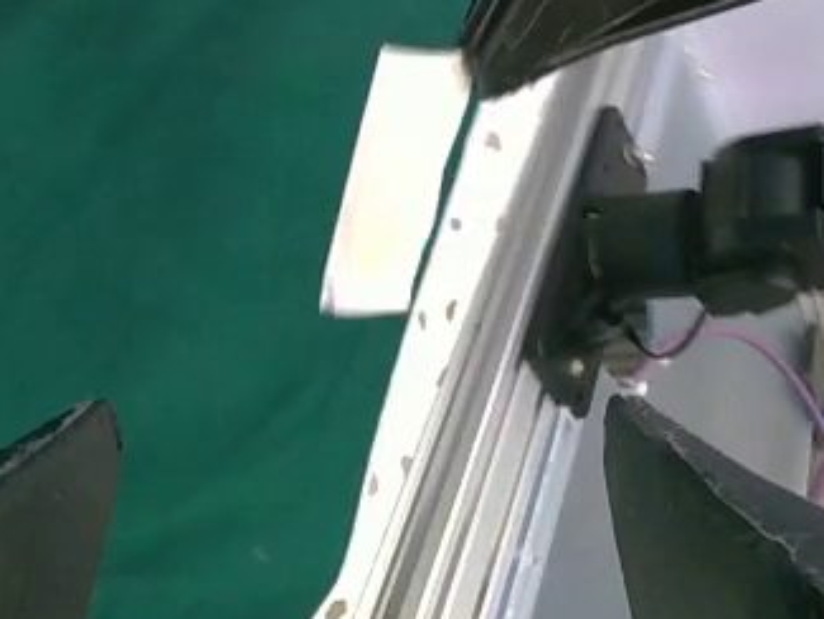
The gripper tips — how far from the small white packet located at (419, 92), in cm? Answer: 8.4
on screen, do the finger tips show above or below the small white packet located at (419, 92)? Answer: below
